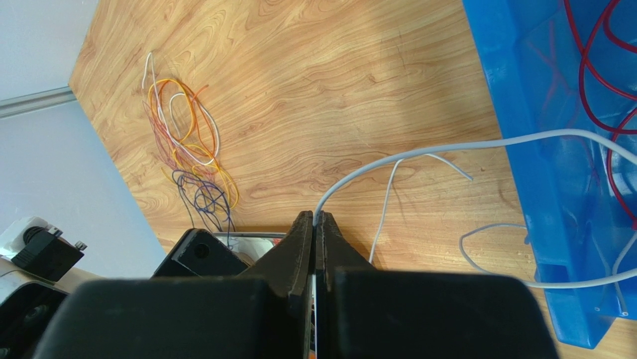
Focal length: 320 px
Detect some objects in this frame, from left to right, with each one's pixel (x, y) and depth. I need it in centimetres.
- dark blue wire: [208, 196], 53.9 cm
- red cable: [584, 62], 16.2 cm

